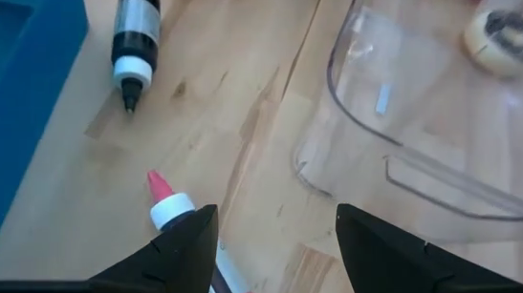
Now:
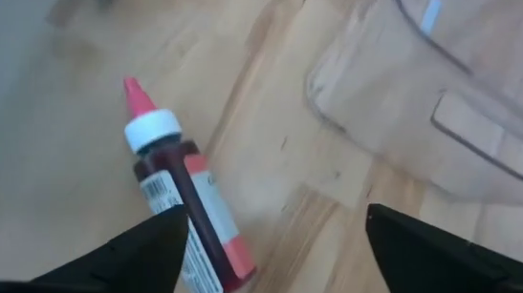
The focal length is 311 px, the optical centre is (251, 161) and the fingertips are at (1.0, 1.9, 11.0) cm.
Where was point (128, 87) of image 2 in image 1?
[151, 178]
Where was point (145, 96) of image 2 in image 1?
[165, 184]
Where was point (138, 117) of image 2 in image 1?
[160, 201]
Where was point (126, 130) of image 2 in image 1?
[151, 211]
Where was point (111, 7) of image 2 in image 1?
[135, 117]
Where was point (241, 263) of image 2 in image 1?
out of view
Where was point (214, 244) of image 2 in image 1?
out of view
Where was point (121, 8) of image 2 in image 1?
[143, 117]
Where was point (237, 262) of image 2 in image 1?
out of view
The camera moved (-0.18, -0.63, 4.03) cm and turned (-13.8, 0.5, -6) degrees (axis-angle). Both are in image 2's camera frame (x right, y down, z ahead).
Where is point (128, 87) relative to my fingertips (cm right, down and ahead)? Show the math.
Same point in image 1: (151, 178)
Lens distortion: small
Without the rotation = (151, 178) rotated by (13.8, -0.5, 6) degrees = (149, 91)
Parallax in x = 149 - 128 = 21 px
Pixels from centre = 149 - 251 = -102 px
Depth = (focal length * move right - pixels from centre * move ahead) / parallax = (311 * (-0.18) - (-102) * 4.03) / 21 = (-55.98 - (-411.06)) / 21 = 355.08 / 21 = 16.9 cm
Right of the camera = (x - centre x) * depth / focal length = (128 - 251) * 16.9 / 311 = -6.7 cm
Down from the camera = (y - centre y) * depth / focal length = (87 - 161) * 16.9 / 311 = -4.0 cm
From the fingertips = (right, down, depth) - fingertips = (-6.7, -4.0, 16.9) - (1.0, 1.9, 11.0) = (-7.7, -5.9, 5.9) cm
Between the fingers? no
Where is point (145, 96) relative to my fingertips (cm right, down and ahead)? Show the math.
Same point in image 1: (165, 184)
Lens distortion: small
Without the rotation = (165, 184) rotated by (13.8, -0.5, 6) degrees = (163, 99)
Parallax in x = 163 - 145 = 18 px
Pixels from centre = 163 - 251 = -88 px
Depth = (focal length * move right - pixels from centre * move ahead) / parallax = (311 * (-0.18) - (-88) * 4.03) / 18 = (-55.98 - (-354.64)) / 18 = 298.66 / 18 = 16.6 cm
Right of the camera = (x - centre x) * depth / focal length = (145 - 251) * 16.6 / 311 = -5.7 cm
Down from the camera = (y - centre y) * depth / focal length = (96 - 161) * 16.6 / 311 = -3.5 cm
From the fingertips = (right, down, depth) - fingertips = (-5.7, -3.5, 16.6) - (1.0, 1.9, 11.0) = (-6.7, -5.4, 5.6) cm
Between the fingers? no
